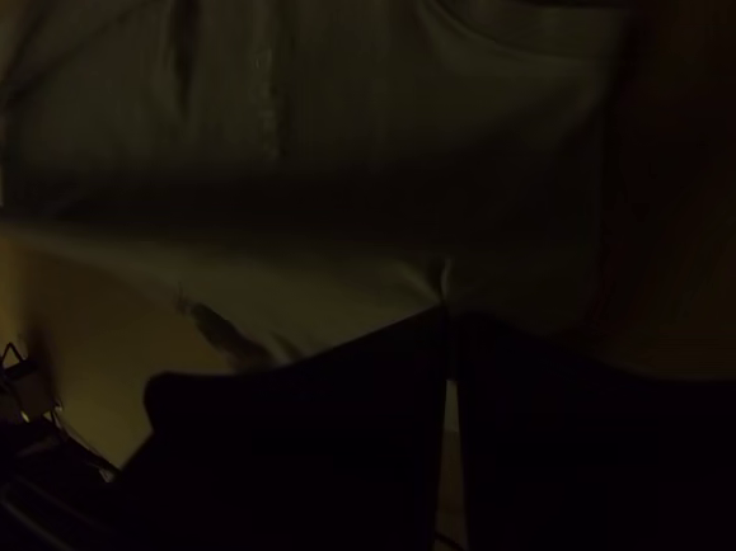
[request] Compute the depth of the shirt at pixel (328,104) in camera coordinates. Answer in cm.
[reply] It's about 18.8 centimeters away.
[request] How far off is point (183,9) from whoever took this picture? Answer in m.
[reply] Point (183,9) sits about 0.207 meters away.
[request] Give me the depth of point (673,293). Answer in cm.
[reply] The camera is 15.3 centimeters from point (673,293).
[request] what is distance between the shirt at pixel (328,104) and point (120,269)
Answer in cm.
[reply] Looks like 21.1 centimeters.
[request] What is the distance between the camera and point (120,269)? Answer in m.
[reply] It's 0.289 meters away.
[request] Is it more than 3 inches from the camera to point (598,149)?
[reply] yes
